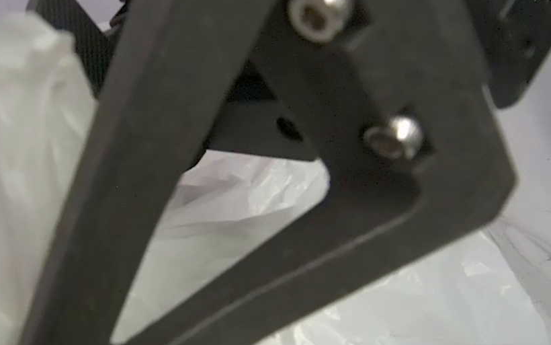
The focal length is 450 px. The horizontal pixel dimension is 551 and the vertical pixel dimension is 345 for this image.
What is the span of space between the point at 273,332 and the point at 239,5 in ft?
0.142

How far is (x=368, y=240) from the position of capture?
72 millimetres

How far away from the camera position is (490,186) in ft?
0.255

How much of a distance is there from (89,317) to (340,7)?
4.7 centimetres

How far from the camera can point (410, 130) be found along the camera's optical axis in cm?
6.9

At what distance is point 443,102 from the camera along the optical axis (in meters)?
0.069

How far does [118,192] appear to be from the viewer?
0.053 m

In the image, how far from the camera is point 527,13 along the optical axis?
90 millimetres

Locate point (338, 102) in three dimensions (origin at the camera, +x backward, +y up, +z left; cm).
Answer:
(-6.8, 0.9, -0.8)

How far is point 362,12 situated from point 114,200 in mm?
37

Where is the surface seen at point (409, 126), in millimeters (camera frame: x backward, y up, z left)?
(-69, 5, -17)

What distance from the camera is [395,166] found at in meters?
0.073

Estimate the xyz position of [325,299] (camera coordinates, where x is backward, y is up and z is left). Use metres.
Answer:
(-0.072, -0.018, -0.007)

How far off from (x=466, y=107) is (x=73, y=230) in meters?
0.055

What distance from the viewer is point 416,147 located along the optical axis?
71 mm

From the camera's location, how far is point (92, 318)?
2.13 inches

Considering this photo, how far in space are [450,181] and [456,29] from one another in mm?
20

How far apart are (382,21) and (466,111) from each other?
0.73 inches
